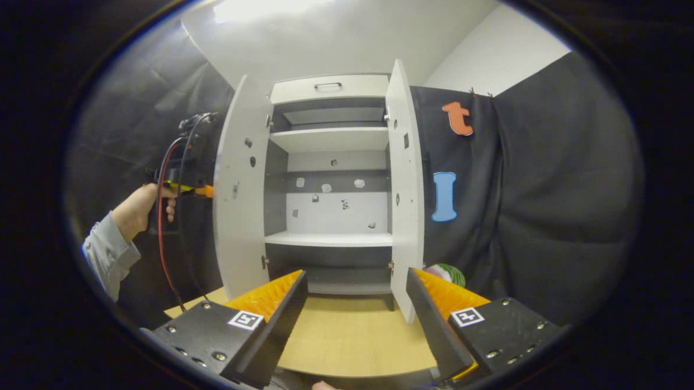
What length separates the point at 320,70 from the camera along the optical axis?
1863 mm

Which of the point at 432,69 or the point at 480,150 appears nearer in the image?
the point at 480,150

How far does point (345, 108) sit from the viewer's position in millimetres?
795

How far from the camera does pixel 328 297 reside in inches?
29.11

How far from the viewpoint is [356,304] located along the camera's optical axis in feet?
2.225

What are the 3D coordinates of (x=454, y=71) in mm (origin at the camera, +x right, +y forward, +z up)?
(1122, 1329, 1506)

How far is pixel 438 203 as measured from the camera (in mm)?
1007

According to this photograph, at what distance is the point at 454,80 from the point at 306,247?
7.192 ft

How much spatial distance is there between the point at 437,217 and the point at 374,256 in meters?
0.454

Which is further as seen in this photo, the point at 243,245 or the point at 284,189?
the point at 284,189

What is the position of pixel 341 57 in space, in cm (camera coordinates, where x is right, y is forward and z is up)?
(-9.5, 165.4, 183.8)

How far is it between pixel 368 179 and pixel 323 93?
538 millimetres

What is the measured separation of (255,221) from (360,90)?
0.733 m

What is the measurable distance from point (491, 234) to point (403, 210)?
970 millimetres

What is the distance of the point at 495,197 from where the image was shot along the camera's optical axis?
930 millimetres

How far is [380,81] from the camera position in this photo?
695mm

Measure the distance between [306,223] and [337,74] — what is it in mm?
875

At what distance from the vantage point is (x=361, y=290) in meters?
0.690

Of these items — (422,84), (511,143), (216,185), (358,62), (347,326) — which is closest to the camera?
(216,185)

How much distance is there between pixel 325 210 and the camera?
988mm

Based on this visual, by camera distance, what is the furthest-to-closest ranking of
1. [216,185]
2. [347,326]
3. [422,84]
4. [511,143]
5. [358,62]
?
[422,84] → [358,62] → [511,143] → [347,326] → [216,185]

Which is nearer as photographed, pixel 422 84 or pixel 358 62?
pixel 358 62

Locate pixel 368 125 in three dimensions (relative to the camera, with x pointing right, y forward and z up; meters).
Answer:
(0.113, 0.935, 0.423)
